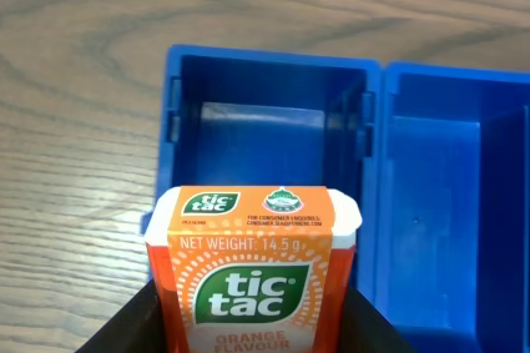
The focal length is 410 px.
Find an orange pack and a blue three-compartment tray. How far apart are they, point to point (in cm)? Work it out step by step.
Orange pack: at (250, 245), depth ~ 6.8 cm
Blue three-compartment tray: at (489, 162), depth ~ 25.0 cm
Gap in the image plane ~ 15.3 cm
Depth gap = 25.0 - 6.8 = 18.2 cm
Distance = sqrt(gap in the image plane**2 + depth gap**2) = sqrt(15.3**2 + 18.2**2) = 23.8 cm
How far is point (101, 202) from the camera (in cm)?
26.0
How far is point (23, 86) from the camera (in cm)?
26.7
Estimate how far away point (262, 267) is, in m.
0.070
